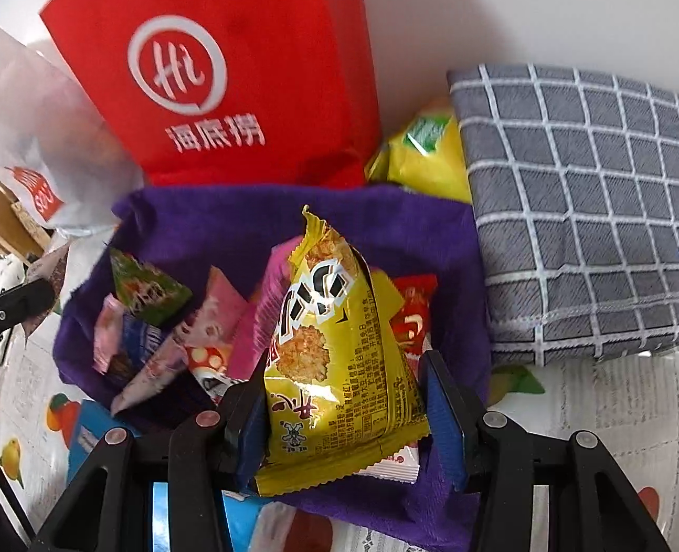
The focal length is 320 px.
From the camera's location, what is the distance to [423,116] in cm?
24.0

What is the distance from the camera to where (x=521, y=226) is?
7.04 inches

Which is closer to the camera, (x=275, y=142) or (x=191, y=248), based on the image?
(x=275, y=142)

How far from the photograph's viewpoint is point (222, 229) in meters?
0.281

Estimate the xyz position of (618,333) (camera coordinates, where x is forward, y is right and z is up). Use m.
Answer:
(0.147, 0.177, -0.037)

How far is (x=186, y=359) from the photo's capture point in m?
0.168

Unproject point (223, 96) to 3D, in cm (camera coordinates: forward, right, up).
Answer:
(18.7, -8.0, 12.2)

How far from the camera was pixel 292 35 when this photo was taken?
0.475ft

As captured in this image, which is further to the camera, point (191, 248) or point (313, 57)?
point (191, 248)

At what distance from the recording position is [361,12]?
191mm

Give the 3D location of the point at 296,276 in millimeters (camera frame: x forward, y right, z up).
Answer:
(92, -12, 0)

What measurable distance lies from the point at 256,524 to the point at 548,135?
12.18 inches

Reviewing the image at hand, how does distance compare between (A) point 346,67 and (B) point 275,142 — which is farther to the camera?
(B) point 275,142

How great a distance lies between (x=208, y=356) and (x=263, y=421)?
0.294 feet

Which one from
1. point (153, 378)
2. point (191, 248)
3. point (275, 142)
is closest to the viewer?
point (153, 378)

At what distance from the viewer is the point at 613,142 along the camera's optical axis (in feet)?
0.577

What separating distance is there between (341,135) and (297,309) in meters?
0.161

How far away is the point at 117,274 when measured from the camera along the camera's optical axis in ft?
0.702

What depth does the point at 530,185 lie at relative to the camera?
18.6 cm

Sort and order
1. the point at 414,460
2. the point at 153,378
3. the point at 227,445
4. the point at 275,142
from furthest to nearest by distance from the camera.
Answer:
the point at 275,142 → the point at 153,378 → the point at 414,460 → the point at 227,445

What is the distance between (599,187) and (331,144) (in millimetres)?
207

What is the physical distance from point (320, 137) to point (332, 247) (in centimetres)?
15.2

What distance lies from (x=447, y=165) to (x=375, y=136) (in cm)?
7.8
